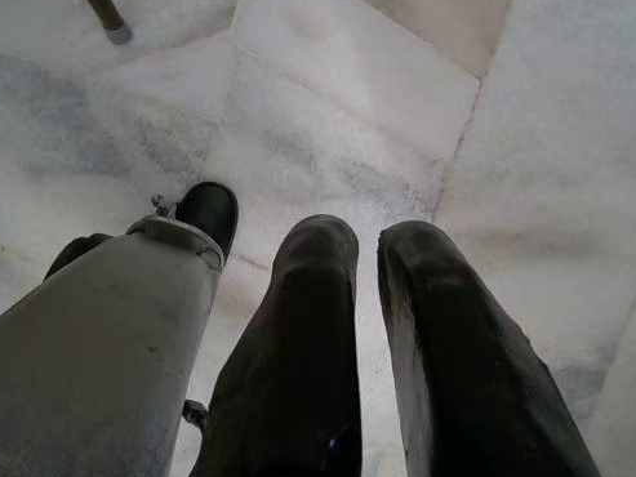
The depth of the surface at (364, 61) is 623 millimeters.
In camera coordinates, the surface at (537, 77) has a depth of 643 millimeters.
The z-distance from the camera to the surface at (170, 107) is 616 millimeters.
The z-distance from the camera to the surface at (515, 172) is 662 millimeters.
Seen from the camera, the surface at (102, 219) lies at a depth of 635 millimeters.
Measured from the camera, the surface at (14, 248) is 636 millimeters away.
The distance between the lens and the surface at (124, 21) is 595 millimeters.
